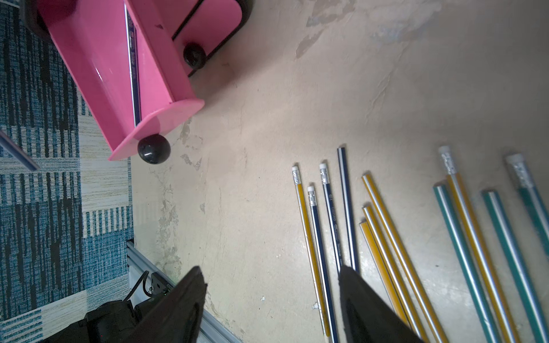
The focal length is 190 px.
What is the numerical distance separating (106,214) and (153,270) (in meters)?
0.243

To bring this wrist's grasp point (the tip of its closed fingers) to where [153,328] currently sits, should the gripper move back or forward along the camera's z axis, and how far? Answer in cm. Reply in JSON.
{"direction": "back", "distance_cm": 3.4}

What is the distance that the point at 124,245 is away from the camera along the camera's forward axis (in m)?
0.630

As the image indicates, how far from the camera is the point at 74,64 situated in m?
0.231

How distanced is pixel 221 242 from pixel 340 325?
0.193 meters

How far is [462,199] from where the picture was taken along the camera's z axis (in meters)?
0.133

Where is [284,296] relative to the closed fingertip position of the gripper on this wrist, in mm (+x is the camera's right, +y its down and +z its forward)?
(17, 94, 143)

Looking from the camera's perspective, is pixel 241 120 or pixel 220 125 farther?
pixel 220 125

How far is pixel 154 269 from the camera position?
496 mm

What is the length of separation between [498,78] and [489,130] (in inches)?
1.21

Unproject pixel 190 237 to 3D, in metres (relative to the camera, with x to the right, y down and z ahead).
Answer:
(-0.155, 0.121, 0.374)

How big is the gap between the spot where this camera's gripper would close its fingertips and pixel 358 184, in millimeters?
122

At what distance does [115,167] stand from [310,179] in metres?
0.654

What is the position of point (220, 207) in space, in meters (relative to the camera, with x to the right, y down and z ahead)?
(-0.081, 0.056, 0.311)

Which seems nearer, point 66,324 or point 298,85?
point 298,85

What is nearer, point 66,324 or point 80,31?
point 80,31

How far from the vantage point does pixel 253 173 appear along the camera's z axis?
262 millimetres

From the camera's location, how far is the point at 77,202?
53.9cm

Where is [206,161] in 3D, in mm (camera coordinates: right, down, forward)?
(-110, -13, 329)

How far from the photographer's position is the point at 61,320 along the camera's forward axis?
528 mm

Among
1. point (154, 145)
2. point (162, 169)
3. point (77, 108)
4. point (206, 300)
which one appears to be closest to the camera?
point (154, 145)

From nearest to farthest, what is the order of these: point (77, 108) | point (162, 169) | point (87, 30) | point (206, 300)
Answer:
point (87, 30) < point (206, 300) < point (162, 169) < point (77, 108)

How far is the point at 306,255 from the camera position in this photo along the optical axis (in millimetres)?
216

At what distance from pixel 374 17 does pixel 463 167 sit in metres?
0.131

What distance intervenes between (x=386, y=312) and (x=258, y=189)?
0.201 m

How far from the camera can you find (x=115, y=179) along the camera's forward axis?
23.67 inches

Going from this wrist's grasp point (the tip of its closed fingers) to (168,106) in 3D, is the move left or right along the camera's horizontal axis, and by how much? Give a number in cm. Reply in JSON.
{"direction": "left", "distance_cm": 7.7}
